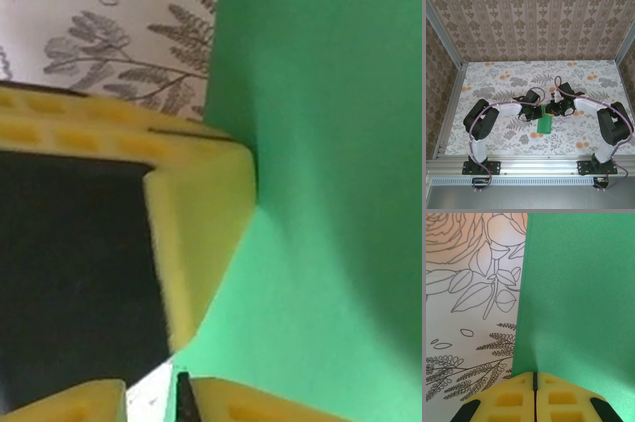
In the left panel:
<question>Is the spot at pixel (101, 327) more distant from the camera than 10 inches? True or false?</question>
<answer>false</answer>
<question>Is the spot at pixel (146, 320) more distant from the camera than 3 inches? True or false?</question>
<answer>true</answer>
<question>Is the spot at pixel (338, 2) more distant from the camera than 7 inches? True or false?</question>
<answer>false</answer>
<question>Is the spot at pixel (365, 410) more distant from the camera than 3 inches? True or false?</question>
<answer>true</answer>
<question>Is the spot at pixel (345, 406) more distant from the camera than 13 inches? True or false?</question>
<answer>false</answer>
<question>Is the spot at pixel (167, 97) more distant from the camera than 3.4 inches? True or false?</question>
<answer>true</answer>
